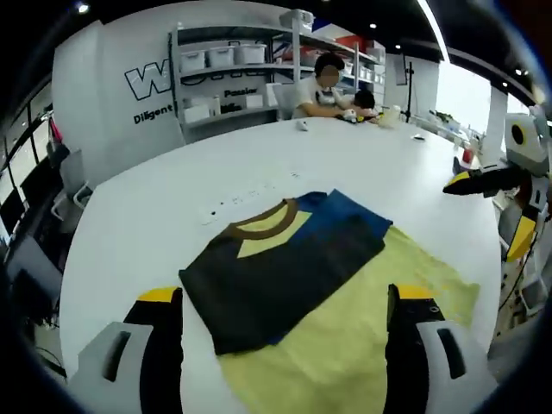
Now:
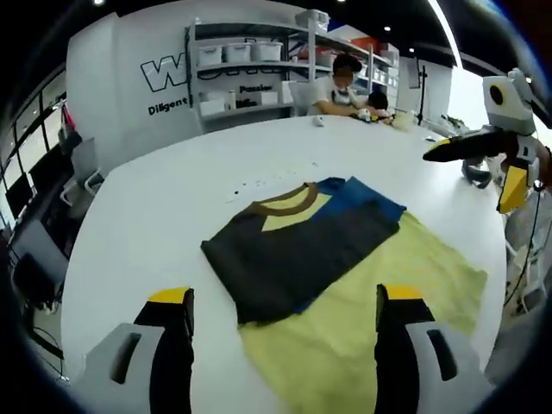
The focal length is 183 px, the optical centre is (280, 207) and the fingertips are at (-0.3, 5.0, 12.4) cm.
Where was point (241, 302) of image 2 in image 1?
[217, 335]
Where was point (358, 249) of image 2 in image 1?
[339, 273]
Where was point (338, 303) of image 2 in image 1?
[315, 332]
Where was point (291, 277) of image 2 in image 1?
[266, 307]
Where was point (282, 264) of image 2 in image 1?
[258, 293]
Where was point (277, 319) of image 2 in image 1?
[253, 350]
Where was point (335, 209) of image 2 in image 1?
[315, 228]
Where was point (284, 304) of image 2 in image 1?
[259, 335]
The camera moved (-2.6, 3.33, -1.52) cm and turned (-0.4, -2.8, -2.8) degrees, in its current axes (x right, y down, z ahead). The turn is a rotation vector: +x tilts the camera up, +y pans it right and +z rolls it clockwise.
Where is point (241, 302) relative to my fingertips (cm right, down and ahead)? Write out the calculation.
Match in image 1: (217, 335)
Lens distortion: too large to triangulate
Estimated depth ≈ 18.0 cm
Right of the camera ≈ -4.3 cm
Down from the camera ≈ 10.6 cm
Offset = (right, down, depth) − fingertips = (-4.3, 10.6, 18.0) − (-0.3, 5.0, 12.4) = (-4.0, 5.6, 5.6) cm
Between the fingers? no
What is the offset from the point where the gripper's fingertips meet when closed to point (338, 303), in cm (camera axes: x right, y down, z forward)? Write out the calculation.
Match in image 1: (315, 332)
Lens distortion: too large to triangulate
Estimated depth ≈ 18.6 cm
Right of the camera ≈ 6.8 cm
Down from the camera ≈ 11.3 cm
Offset = (right, down, depth) − fingertips = (6.8, 11.3, 18.6) − (-0.3, 5.0, 12.4) = (7.1, 6.3, 6.2) cm
Between the fingers? no
